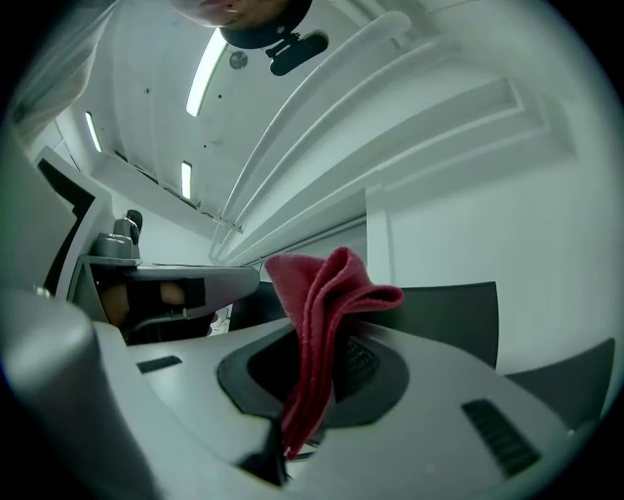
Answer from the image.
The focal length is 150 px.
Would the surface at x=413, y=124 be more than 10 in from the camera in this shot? Yep
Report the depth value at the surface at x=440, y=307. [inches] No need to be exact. 7 in
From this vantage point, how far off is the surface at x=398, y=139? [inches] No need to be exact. 23 in
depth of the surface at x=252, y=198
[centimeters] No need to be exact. 121 cm
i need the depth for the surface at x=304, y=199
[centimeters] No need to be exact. 110 cm
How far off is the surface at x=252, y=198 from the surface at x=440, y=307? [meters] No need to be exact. 1.37 m
